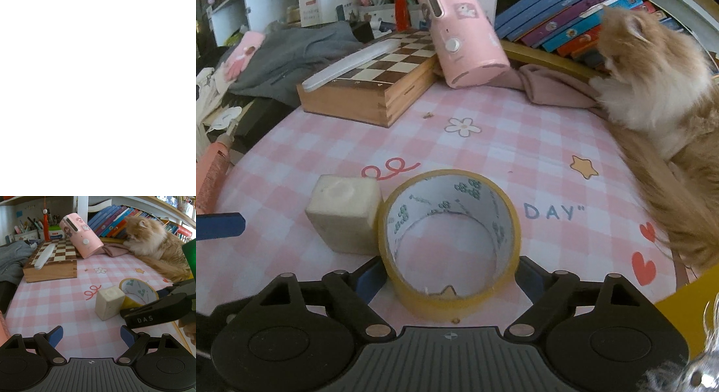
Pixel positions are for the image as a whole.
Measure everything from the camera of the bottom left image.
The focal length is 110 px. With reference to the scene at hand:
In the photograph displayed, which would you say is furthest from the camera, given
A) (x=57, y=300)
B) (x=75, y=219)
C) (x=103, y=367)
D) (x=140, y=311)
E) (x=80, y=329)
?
(x=75, y=219)

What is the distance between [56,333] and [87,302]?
0.412 feet

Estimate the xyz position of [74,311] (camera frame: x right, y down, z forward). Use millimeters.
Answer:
(-46, 34, 211)

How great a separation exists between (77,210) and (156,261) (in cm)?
37.0

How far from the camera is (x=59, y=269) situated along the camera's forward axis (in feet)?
0.872

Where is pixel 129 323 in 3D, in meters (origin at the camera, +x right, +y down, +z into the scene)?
(0.045, 0.041, 0.153)

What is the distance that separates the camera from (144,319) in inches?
5.21

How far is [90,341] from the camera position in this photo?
0.553 feet

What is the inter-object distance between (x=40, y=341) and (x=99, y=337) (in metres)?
0.118

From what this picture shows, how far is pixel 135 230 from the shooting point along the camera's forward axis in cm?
38.2

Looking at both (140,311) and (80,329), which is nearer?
(140,311)

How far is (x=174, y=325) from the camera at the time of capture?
0.203 m

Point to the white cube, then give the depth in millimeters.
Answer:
(109,304), 175 millimeters

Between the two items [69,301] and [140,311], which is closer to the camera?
[140,311]

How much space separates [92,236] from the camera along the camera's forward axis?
33.4 centimetres

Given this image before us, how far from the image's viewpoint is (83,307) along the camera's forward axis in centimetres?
22.0

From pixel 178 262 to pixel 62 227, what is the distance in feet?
1.484

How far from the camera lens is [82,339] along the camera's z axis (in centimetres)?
17.0
